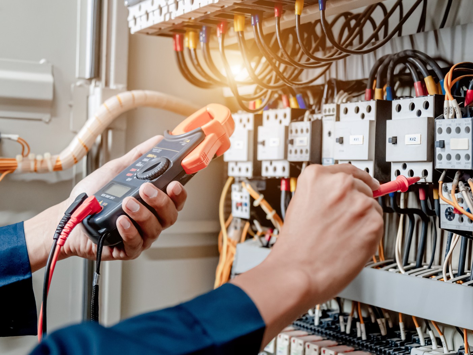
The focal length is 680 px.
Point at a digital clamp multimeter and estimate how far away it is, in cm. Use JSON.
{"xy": [164, 167], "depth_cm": 75.5}
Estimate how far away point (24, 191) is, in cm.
105.0
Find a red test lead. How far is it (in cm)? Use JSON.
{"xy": [395, 185], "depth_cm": 64.8}
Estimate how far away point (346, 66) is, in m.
0.969
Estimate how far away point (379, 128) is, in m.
0.844
